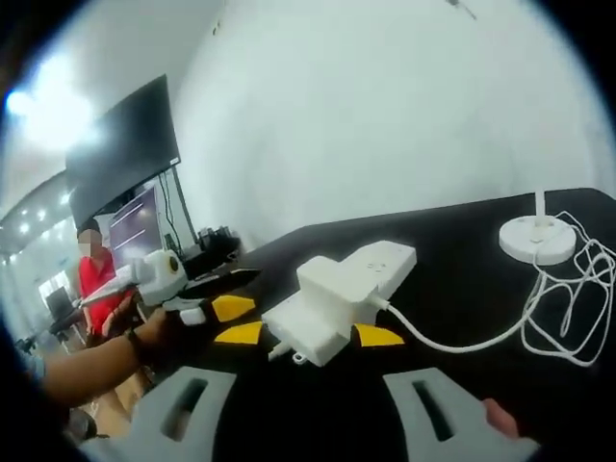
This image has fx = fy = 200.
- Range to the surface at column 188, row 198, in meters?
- 2.084 meters.
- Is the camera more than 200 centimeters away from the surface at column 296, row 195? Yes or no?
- No.
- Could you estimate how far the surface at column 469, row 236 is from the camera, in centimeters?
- 27.1 centimeters.
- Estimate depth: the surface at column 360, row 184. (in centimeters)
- 67.0 centimeters.
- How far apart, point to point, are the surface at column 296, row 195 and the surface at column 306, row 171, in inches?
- 5.0 inches.
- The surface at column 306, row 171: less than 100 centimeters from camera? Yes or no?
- Yes.
